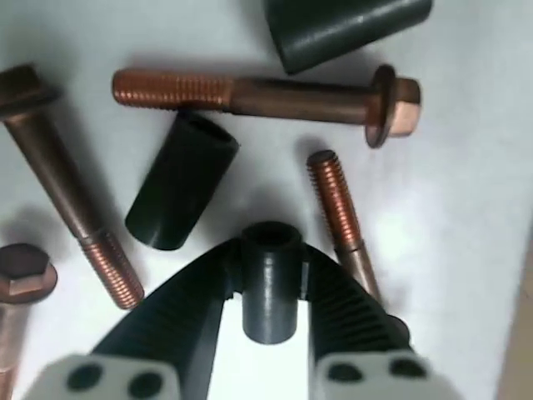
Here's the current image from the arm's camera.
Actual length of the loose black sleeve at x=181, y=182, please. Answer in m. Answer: 0.040 meters
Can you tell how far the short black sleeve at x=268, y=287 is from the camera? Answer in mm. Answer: 108 millimeters
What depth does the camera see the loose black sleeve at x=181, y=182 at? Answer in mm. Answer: 101 millimeters
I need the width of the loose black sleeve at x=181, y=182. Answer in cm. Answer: 1.8 centimeters
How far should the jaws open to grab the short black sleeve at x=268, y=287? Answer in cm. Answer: 1.7 centimeters
